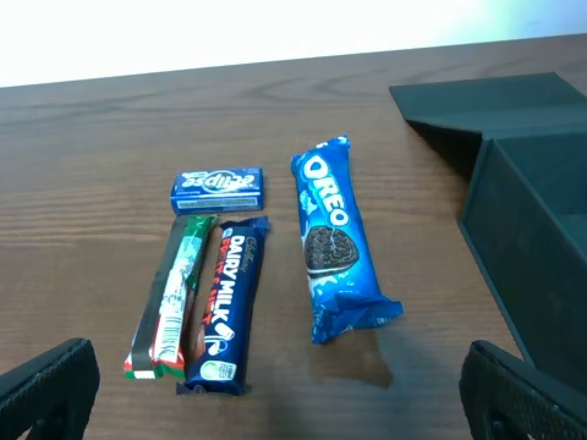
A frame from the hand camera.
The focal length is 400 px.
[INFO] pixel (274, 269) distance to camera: 11.7 inches
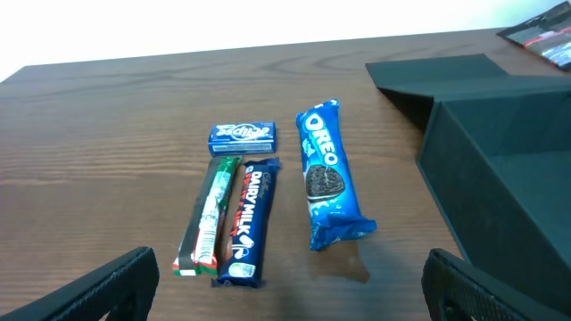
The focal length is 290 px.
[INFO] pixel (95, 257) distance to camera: 10.3 inches
